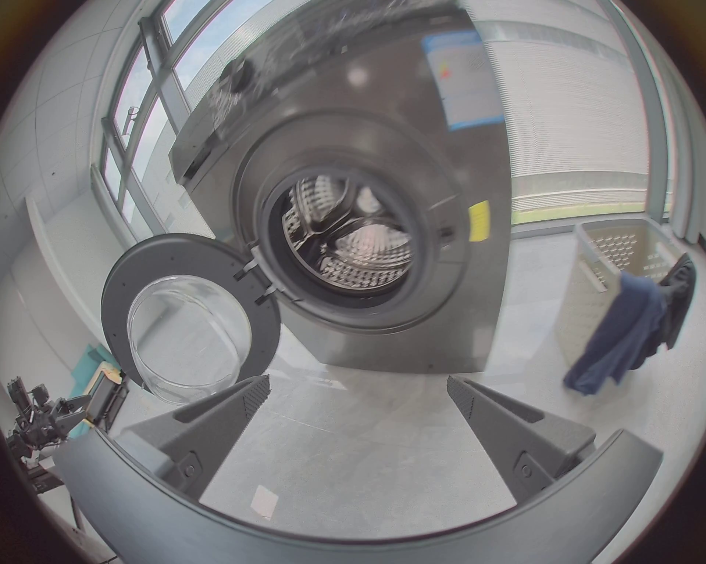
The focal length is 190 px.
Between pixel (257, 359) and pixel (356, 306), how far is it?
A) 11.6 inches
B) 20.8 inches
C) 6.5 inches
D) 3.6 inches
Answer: A
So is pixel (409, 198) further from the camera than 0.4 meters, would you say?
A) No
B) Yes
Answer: A
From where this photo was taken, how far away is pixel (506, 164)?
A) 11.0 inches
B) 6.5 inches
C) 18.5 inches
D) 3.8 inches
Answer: B
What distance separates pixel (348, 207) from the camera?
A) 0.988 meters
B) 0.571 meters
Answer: B
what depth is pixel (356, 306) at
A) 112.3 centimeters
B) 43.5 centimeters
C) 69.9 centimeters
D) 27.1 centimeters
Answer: B
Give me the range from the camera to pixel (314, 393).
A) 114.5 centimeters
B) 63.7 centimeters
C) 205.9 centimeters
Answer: B
